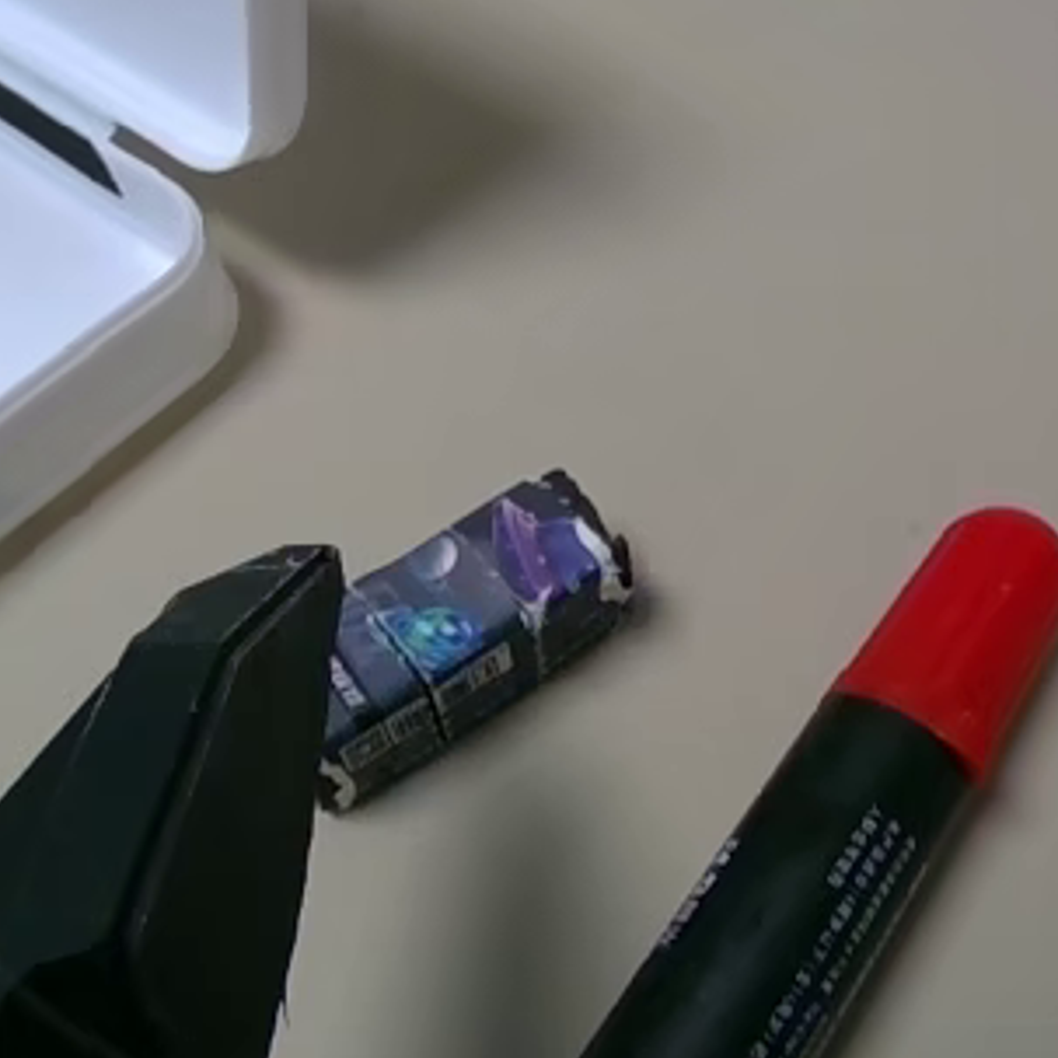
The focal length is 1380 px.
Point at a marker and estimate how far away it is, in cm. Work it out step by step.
Position in the image: (843, 815)
Opposite edges: (767, 782), (921, 886)
Size in pixels = √((921 - 767)² + (886 - 782)²) = 186 px
Real size ≈ 1.7 cm
Depth = focal length · real size / size in pixels = 1380 · 1.7 / 186 = 12.6 cm
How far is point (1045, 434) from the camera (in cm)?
17.0
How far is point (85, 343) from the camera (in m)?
0.163
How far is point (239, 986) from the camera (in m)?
0.093
